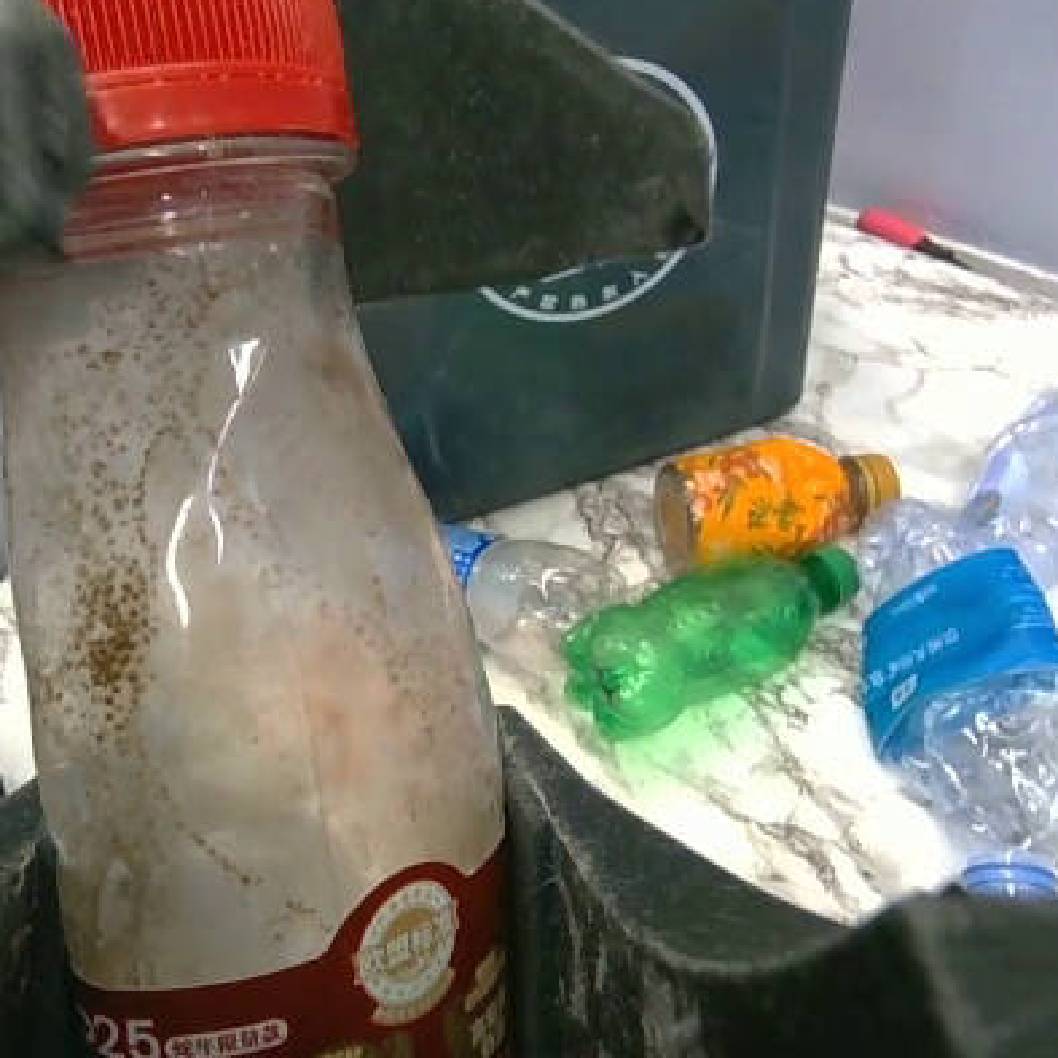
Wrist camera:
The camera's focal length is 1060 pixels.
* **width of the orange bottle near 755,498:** 0.06 m
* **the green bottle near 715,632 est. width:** 0.06 m
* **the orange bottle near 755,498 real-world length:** 0.12 m
